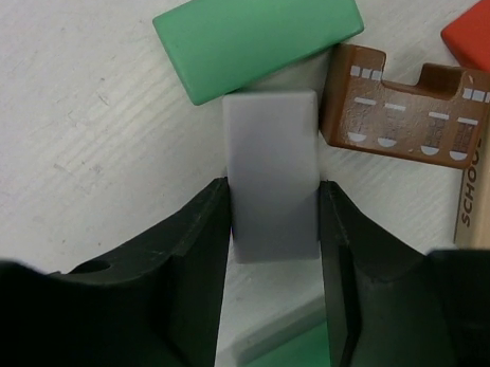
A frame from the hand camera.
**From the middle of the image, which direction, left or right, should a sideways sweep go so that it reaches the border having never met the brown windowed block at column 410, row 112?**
Left.

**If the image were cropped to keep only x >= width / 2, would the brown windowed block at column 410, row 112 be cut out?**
No.

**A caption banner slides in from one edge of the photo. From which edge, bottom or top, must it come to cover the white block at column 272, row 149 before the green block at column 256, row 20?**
Bottom.

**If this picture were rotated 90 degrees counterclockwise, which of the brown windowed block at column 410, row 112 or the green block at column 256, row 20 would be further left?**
The green block.

